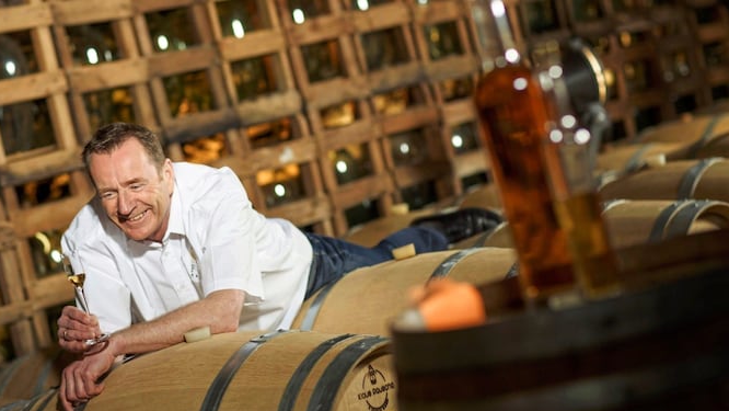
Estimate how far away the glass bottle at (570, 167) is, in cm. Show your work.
Endpoints: (565, 40), (600, 293)
Real size ≈ 39.0 cm
Size in the image = sqrt((600 - 565)^2 + (293 - 40)^2) = 255 px
Focal length ≈ 1140 px
Depth = focal length * real size / size in the image = 1140 * 39.0 / 255 = 174.4 cm
